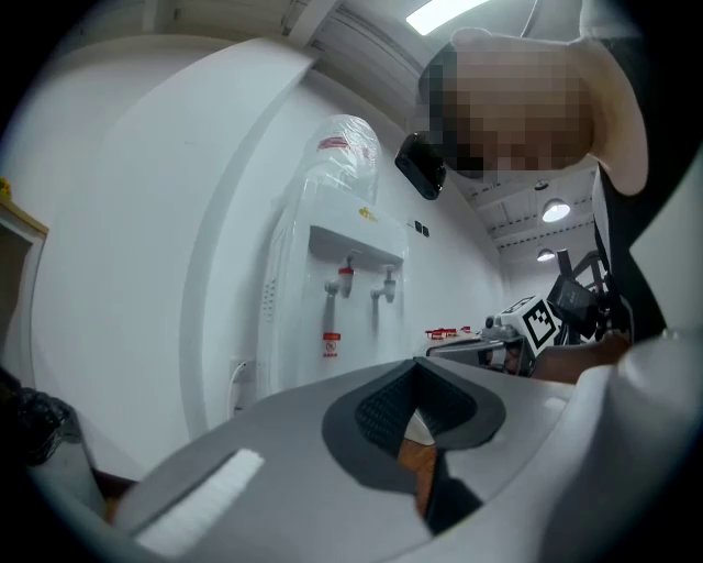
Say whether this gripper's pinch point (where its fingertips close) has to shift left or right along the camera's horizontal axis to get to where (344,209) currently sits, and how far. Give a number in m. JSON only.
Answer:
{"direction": "left", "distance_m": 0.027}

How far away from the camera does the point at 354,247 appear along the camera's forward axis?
33.6cm

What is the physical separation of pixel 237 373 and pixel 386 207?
1.228 metres

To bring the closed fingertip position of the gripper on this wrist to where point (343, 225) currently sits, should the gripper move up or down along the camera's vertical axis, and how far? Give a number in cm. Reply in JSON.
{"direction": "up", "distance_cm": 15.3}

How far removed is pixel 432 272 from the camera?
4.373 ft

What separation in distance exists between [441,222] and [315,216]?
177.0 centimetres

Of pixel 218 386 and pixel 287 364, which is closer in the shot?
pixel 287 364

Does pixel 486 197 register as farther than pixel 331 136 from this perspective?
Yes

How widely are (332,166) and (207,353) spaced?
2.270ft

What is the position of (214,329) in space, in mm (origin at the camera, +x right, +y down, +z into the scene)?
(-470, 167, 451)

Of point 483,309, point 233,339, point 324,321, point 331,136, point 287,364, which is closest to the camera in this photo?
point 287,364

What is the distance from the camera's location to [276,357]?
8.28 inches

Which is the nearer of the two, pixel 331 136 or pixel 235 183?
pixel 331 136

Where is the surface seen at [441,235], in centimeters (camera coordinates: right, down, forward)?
(89.2, -45.5, 156.6)

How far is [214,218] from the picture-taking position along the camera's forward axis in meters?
0.397

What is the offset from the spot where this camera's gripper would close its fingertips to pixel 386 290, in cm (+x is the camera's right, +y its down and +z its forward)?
(5.8, -3.1, 22.7)

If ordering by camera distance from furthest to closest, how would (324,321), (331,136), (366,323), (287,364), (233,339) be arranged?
(233,339), (331,136), (366,323), (324,321), (287,364)

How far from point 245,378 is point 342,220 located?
609 millimetres

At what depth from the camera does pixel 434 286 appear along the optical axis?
1.324 meters

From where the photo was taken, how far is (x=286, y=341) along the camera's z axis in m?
0.217

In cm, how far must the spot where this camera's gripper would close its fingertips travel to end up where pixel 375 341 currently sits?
25.0

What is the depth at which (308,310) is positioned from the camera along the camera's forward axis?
268 mm

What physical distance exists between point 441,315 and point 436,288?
0.234 m

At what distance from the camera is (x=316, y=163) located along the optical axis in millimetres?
387

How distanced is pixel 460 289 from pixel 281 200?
189.6 cm

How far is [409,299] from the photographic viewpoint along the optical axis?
1.305 ft

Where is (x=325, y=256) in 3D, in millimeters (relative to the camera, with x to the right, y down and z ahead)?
(-53, -43, 304)
